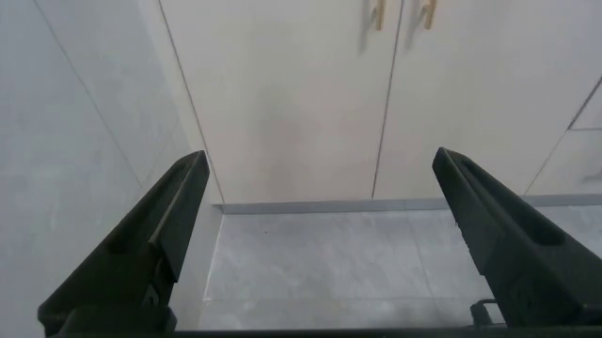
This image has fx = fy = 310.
pixel x=396, y=71 depth estimate	23 in.
pixel x=456, y=250 camera depth	32 in.
depth at pixel x=415, y=52	22 in.
pixel x=593, y=89 camera distance	24 in.
